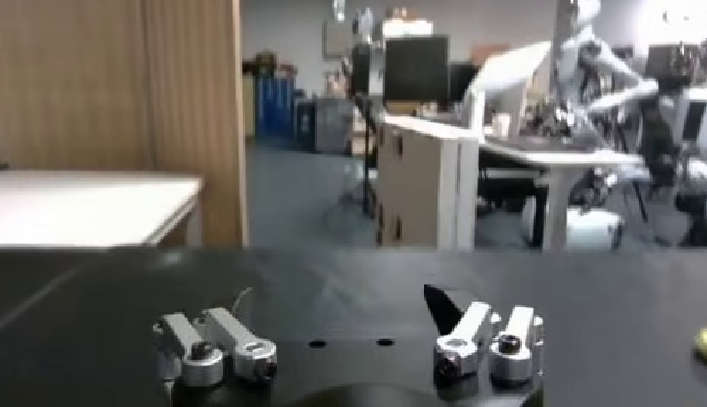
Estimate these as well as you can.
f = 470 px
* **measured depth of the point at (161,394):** 35.8 cm
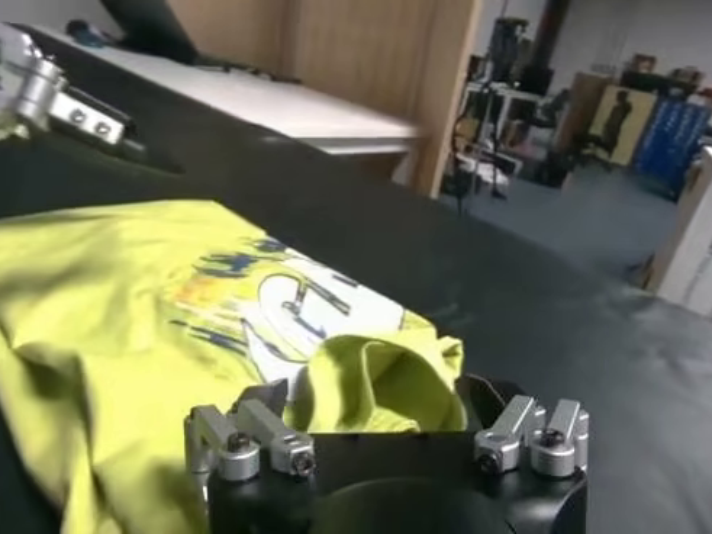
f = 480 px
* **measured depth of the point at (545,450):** 14.3 cm
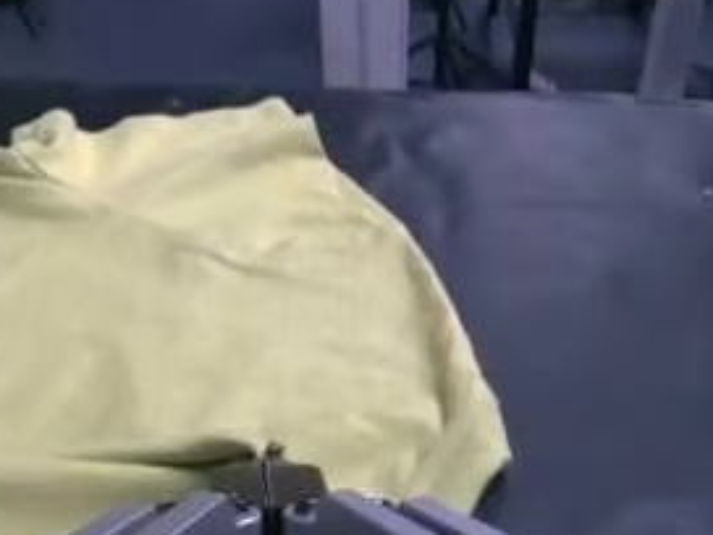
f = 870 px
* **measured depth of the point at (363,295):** 34.5 cm
